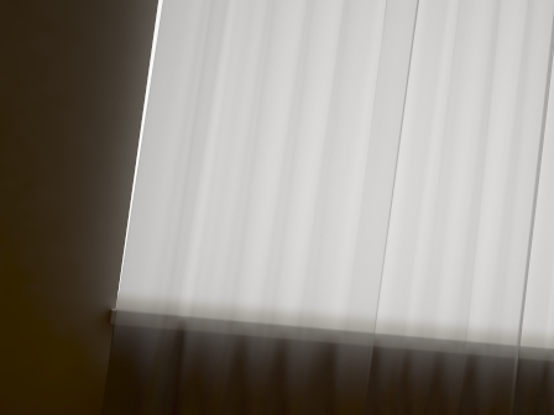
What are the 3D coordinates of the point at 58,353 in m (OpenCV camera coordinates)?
(-0.56, 0.38, 2.92)

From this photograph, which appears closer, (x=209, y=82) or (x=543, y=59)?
(x=209, y=82)

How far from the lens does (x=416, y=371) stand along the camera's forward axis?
308 centimetres

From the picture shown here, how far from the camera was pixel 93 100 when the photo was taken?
2930mm

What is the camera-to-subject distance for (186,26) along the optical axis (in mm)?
2909

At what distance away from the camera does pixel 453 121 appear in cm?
309

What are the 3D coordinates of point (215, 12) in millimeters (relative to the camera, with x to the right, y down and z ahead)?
(-164, -523, 2922)

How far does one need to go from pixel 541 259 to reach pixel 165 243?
1.12m

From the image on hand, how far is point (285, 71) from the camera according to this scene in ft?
9.82

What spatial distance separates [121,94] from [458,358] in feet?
3.90

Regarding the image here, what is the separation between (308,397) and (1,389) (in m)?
0.80

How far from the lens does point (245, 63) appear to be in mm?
2946

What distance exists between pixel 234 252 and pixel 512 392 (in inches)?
36.3

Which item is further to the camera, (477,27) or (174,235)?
(477,27)

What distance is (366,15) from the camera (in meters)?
3.05

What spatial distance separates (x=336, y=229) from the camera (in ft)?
9.96

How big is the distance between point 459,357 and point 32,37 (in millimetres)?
1458

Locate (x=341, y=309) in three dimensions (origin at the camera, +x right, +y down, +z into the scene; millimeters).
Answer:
(182, 281, 3054)

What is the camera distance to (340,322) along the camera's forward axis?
10.0 ft

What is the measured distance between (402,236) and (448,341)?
0.33m

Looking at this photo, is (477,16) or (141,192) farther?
(477,16)
